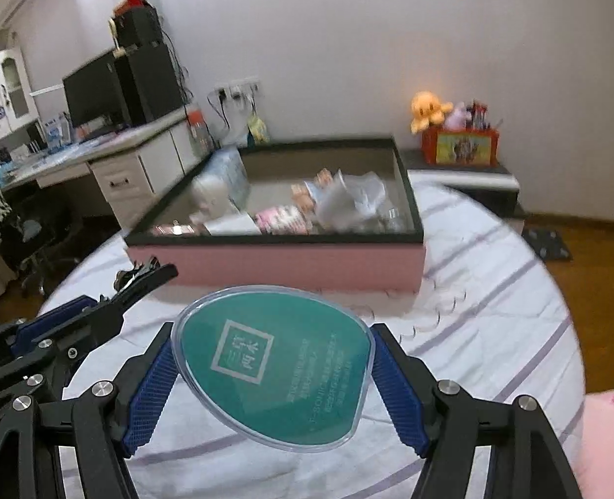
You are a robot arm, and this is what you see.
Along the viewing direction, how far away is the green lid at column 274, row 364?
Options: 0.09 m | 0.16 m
0.09 m
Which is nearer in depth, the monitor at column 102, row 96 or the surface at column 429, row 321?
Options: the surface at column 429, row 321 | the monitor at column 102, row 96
the surface at column 429, row 321
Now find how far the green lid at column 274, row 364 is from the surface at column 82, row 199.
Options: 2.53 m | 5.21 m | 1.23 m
2.53 m
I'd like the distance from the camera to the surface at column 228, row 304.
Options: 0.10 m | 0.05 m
0.10 m
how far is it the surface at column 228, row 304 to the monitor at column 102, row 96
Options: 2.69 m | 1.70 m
1.70 m
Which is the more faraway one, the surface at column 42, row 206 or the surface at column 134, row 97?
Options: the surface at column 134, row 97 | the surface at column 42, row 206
the surface at column 42, row 206
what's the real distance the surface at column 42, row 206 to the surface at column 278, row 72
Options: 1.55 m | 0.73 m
1.55 m
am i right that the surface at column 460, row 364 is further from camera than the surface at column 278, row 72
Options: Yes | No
No
